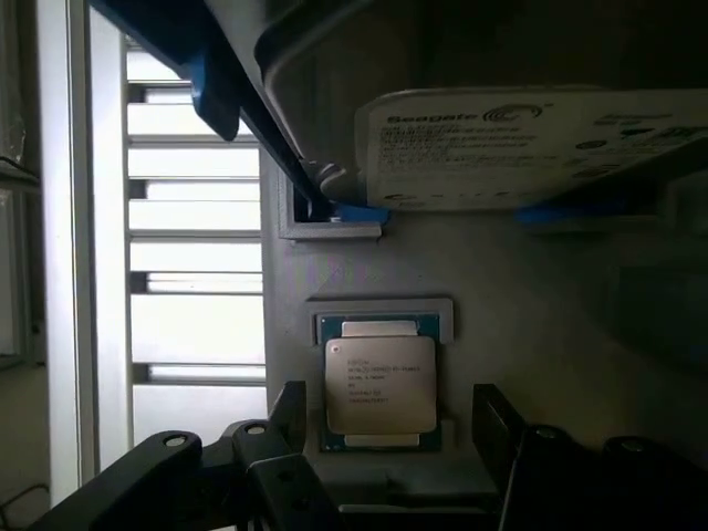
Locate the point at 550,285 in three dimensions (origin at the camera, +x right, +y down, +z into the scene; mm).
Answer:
(80, 6, 175)

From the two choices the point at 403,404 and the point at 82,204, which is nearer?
the point at 403,404

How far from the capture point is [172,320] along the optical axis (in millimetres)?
188

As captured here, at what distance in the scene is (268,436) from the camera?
0.341 ft

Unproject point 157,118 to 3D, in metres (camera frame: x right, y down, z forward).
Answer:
(-0.083, -0.065, 0.184)

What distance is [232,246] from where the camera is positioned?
0.608 ft

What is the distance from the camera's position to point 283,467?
8.5 cm

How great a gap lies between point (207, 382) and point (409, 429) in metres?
0.090

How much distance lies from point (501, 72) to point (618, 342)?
0.536 feet

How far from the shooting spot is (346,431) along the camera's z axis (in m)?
0.167

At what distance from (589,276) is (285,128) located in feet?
0.496

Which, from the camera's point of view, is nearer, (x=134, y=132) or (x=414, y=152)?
(x=414, y=152)

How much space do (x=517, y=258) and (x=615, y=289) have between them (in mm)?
42

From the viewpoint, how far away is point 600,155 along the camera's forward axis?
87mm

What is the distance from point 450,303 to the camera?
0.545 ft

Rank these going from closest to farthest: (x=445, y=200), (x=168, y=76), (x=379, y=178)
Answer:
(x=379, y=178)
(x=445, y=200)
(x=168, y=76)

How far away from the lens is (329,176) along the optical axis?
10.5 centimetres

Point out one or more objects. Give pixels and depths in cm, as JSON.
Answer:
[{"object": "hard drive", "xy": [532, 148], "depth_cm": 8.1}, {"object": "cpu", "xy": [379, 382], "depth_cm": 16.5}, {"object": "grey tray", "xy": [532, 332], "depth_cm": 17.7}]
